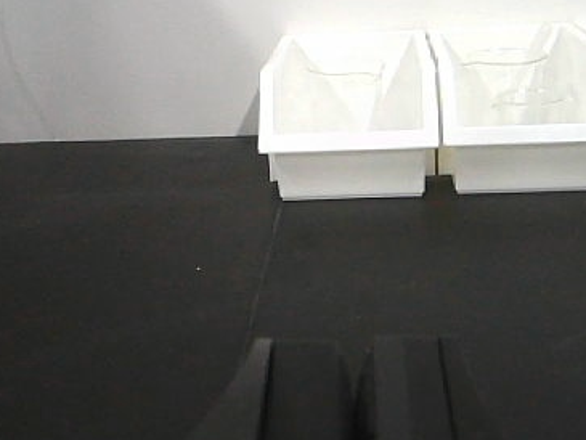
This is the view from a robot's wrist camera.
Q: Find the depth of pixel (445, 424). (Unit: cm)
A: 9.2 centimetres
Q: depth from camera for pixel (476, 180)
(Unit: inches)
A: 27.2 inches
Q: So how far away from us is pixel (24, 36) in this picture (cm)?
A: 89.1 centimetres
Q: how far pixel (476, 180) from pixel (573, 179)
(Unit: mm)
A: 85 millimetres
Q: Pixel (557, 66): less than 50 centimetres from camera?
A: nope
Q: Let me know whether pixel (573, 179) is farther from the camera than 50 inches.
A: nope
